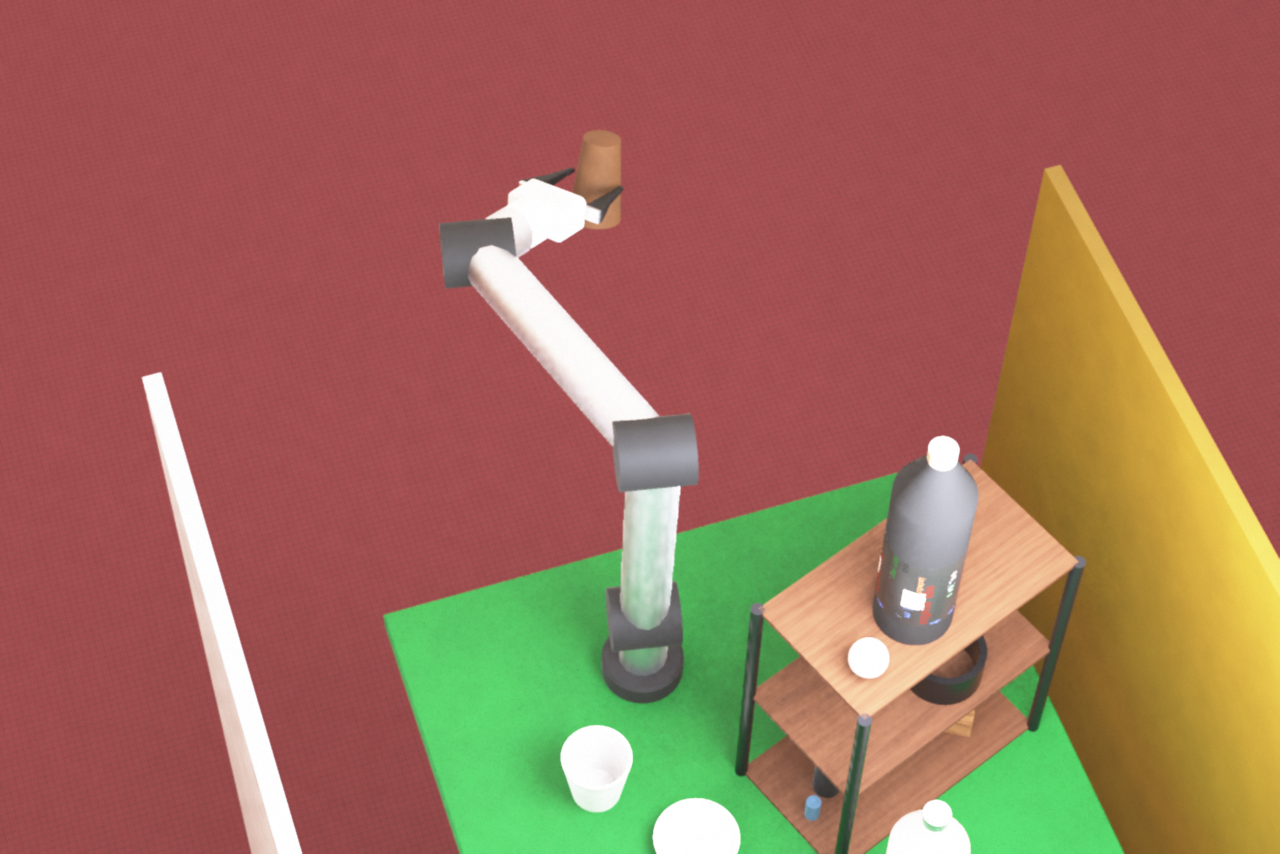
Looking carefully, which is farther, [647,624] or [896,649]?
[647,624]

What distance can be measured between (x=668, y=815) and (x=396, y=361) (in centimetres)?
170.8

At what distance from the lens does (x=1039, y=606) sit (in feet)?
11.453

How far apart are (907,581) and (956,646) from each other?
14.0 cm

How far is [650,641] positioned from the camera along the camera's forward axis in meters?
3.192

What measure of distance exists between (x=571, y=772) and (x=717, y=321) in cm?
171.1

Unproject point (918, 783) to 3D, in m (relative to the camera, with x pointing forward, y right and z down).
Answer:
(3.231, 0.333, 0.426)

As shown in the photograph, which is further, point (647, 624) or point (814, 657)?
point (647, 624)

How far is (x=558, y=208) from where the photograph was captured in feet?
10.399

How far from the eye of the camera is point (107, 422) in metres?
4.643

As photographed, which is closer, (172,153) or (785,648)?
(785,648)

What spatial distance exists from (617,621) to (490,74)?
7.061 feet

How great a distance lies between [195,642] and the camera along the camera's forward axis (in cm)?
439.8

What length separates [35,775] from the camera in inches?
167.53

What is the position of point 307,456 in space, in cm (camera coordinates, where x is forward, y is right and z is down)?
(461.0, -56.7, 5.0)

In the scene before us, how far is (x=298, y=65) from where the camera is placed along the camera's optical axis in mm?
5121

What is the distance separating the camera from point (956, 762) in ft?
10.657

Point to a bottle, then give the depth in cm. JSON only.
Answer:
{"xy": [925, 546], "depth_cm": 274.9}
